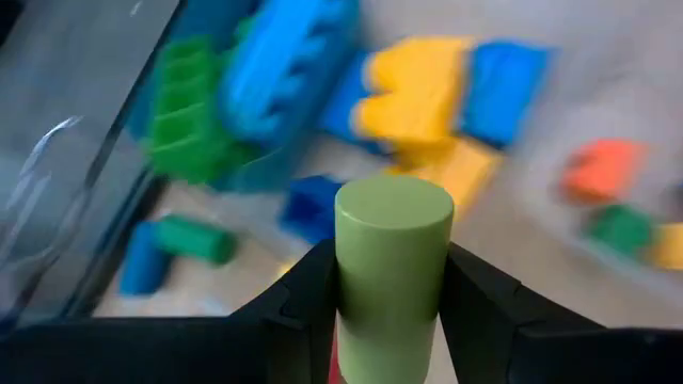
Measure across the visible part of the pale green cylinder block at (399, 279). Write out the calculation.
Real size ≈ 2.6 cm
Opposite edges: (339, 279), (442, 279)
Size in pixels = 442 − 339 = 103 px
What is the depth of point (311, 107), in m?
0.246
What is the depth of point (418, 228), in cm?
7.6
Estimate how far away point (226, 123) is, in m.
0.244
